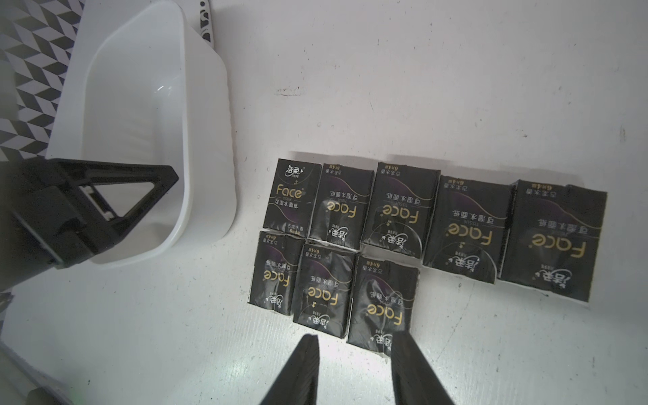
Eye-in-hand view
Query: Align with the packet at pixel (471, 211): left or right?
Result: right
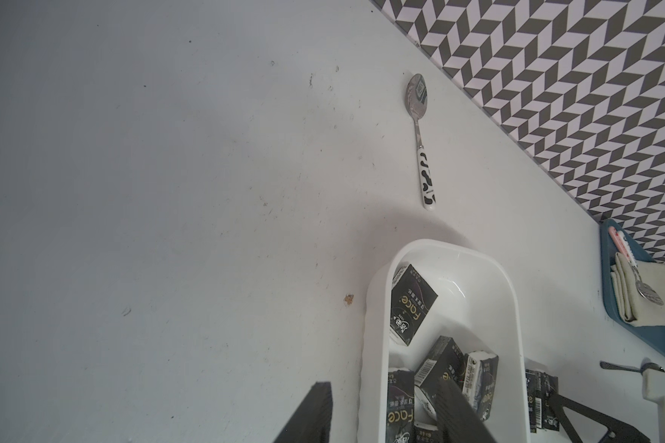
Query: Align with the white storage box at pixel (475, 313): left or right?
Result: right
